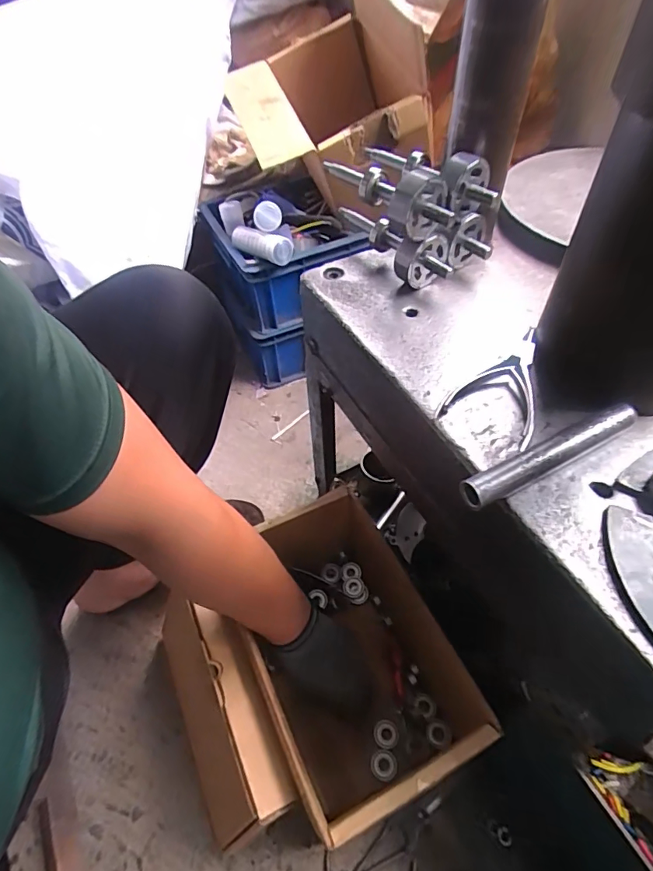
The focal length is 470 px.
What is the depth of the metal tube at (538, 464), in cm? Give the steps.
Opposite edges: (463, 500), (636, 412)
True size ≈ 13.3 cm
Size in pixels = √((636 − 463)² + (500 − 412)²) = 194 px
Distance = focal length × true size ÷ size in pixels = 470 × 13.3 ÷ 194 = 32.2 cm
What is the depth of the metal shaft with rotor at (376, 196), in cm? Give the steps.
Opposite edges: (337, 211), (448, 211)
True size ≈ 10.2 cm
Size in pixels = 448 − 337 = 111 px
Distance = focal length × true size ÷ size in pixels = 470 × 10.2 ÷ 111 = 43.2 cm
